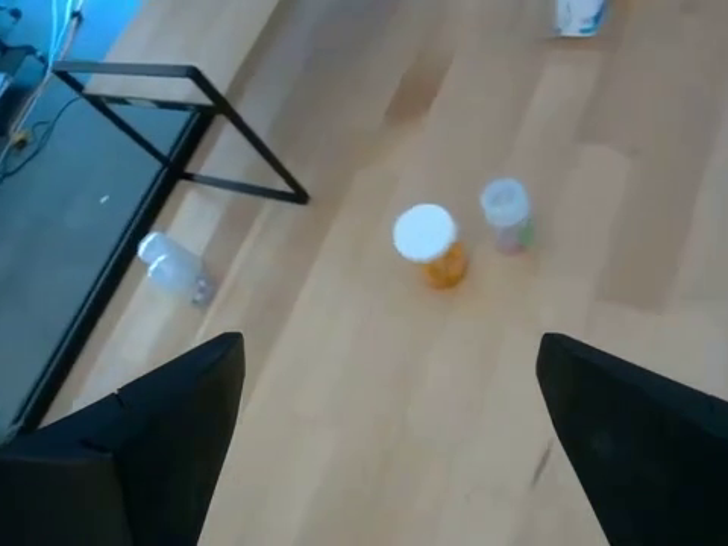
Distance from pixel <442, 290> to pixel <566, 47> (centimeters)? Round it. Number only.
26
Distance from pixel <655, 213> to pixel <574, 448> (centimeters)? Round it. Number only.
34
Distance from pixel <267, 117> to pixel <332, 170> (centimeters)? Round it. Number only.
14
